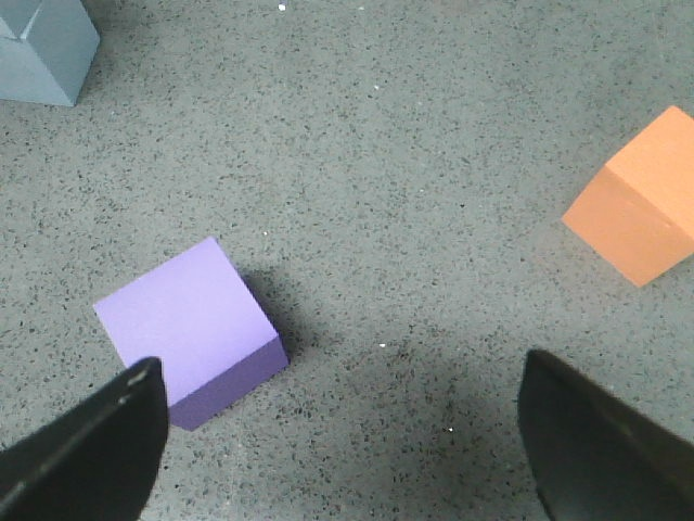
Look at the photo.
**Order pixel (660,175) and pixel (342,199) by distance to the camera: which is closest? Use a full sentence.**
Measured from the camera, the closer of pixel (660,175) and pixel (342,199) is pixel (660,175).

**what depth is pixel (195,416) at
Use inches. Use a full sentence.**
Seen from the camera, pixel (195,416) lies at a depth of 10.1 inches.

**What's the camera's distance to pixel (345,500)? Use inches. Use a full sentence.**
The camera is separated from pixel (345,500) by 10.4 inches.

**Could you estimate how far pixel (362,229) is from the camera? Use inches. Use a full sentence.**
Looking through the camera, pixel (362,229) is about 12.7 inches away.

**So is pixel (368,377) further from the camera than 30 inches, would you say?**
No.

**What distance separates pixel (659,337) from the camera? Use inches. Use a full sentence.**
Along the camera's viewing axis, pixel (659,337) is 11.8 inches out.

